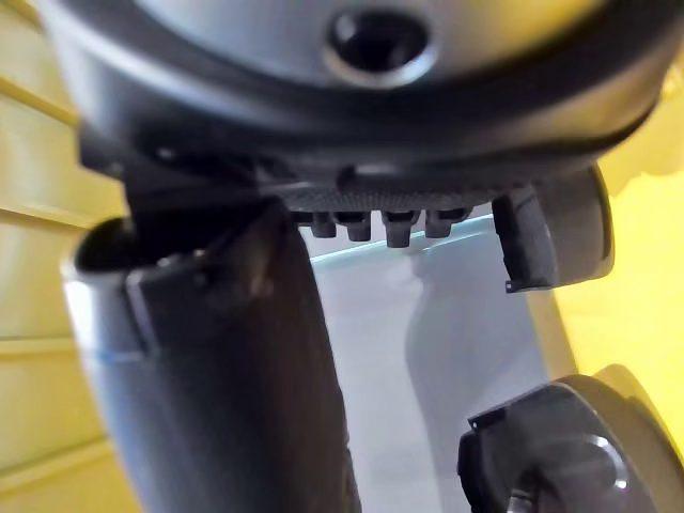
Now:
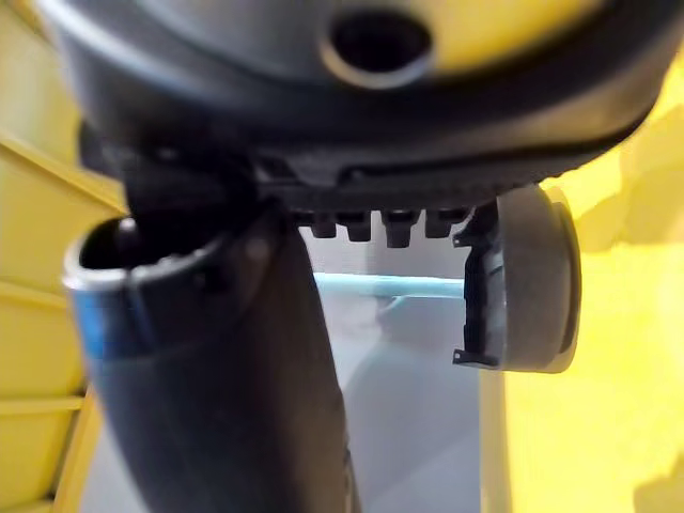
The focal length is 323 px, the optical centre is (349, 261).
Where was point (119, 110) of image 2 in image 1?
on the gripper
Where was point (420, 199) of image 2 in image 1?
on the gripper
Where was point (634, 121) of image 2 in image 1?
on the gripper
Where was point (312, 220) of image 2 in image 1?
on the gripper
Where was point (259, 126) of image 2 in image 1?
on the gripper
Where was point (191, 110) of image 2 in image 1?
on the gripper
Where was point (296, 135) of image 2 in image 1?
on the gripper
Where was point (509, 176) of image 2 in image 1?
on the gripper
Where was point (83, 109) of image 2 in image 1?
on the gripper
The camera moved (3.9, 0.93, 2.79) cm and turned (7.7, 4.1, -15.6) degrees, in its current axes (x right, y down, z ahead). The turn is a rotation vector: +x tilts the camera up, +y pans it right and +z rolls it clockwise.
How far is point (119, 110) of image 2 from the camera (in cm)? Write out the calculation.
In image 1: it moves with the camera, so can't triangulate
Estimated depth ≈ 5.4 cm
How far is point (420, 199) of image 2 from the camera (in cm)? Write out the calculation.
In image 1: it moves with the camera, so can't triangulate
Estimated depth ≈ 7.0 cm
